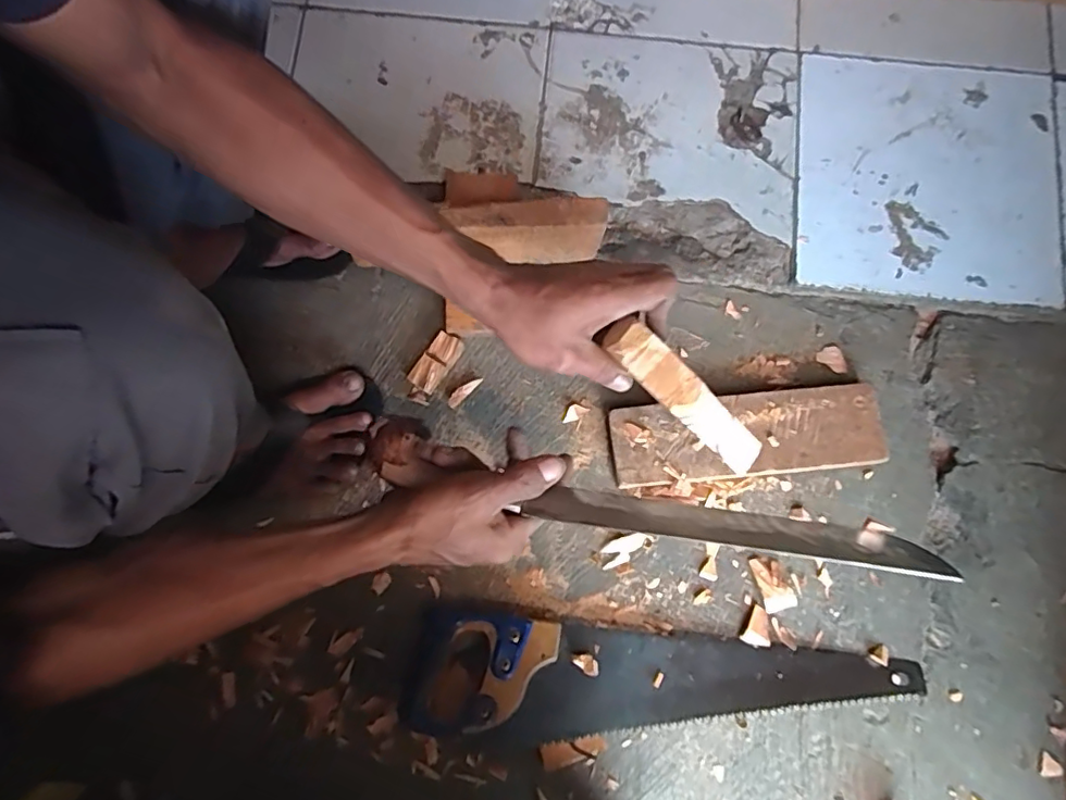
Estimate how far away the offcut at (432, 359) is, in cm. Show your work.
Opposite edges: (455, 335), (413, 392)
True size ≈ 7.5 cm
Apparent size = √((455 − 413)² + (392 − 335)²) = 71 px
Focal length ≈ 610 px
Depth = focal length × true size / apparent size = 610 × 7.5 / 71 = 64.4 cm
